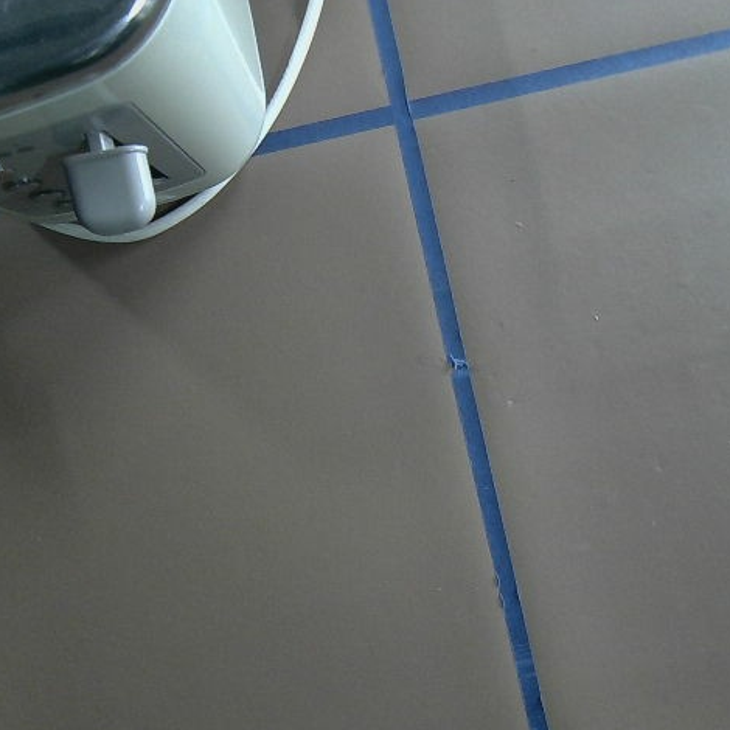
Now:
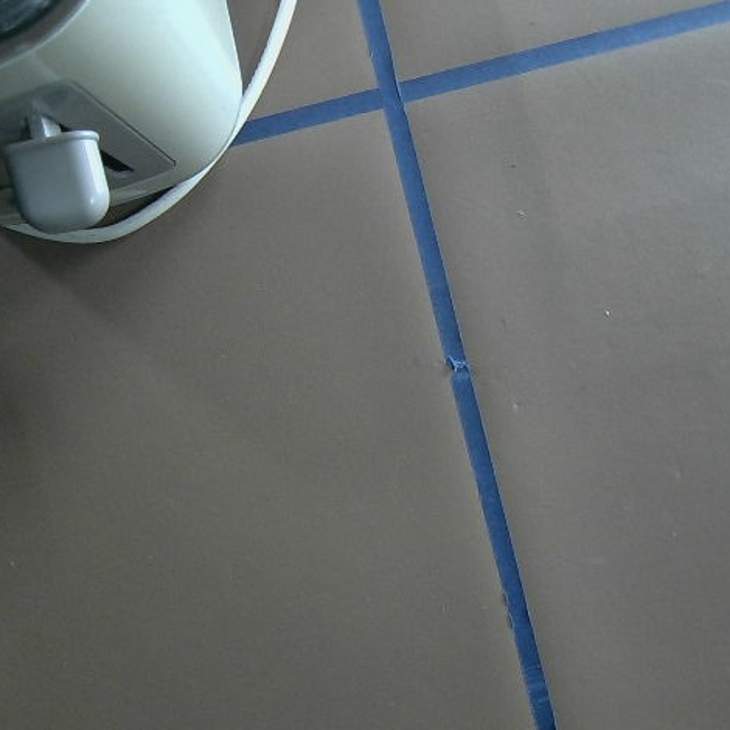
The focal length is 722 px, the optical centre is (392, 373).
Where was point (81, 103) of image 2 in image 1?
[133, 120]
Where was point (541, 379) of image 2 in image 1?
[534, 378]
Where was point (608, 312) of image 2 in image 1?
[597, 317]
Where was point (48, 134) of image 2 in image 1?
[104, 147]
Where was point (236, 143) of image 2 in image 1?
[258, 153]
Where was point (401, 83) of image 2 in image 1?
[411, 101]
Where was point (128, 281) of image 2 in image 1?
[153, 279]
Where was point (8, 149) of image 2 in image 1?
[69, 161]
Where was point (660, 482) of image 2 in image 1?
[642, 475]
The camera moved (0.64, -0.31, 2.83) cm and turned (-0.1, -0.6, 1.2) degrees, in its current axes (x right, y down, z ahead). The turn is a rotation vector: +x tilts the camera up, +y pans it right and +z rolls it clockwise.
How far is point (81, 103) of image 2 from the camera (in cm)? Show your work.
Same point in image 1: (133, 120)
Lens distortion: small
Corrected for the turn = (133, 120) rotated by (0.1, 0.6, -1.2) degrees = (136, 125)
Disparity in x = 136 - 81 = 55 px
Pixels from centre = 136 - 392 = -256 px
Depth = (focal length * move right - pixels from centre * move ahead) / disparity = (722 * 0.64 - (-256) * 2.83) / 55 = (462.08 - (-724.48)) / 55 = 1186.56 / 55 = 21.6 cm
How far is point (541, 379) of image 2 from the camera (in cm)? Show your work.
Same point in image 1: (534, 378)
Lens distortion: small
Corrected for the turn = (534, 378) rotated by (0.1, 0.6, -1.2) degrees = (542, 374)
Disparity in y = 374 - 379 = -5 px, too small to triangulate
Estimated depth ≈ 35.4 cm
